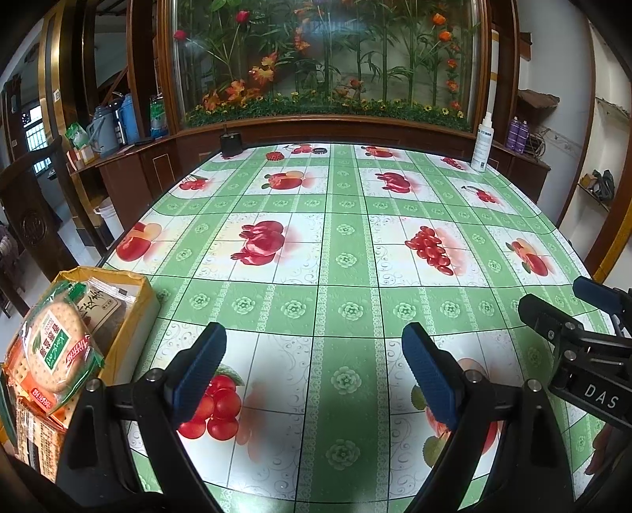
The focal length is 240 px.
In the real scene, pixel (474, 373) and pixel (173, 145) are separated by 1.552 m, point to point.
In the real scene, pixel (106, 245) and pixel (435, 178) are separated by 2.235 m, point to point.
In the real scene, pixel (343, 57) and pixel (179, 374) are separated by 1.405 m, point to point.
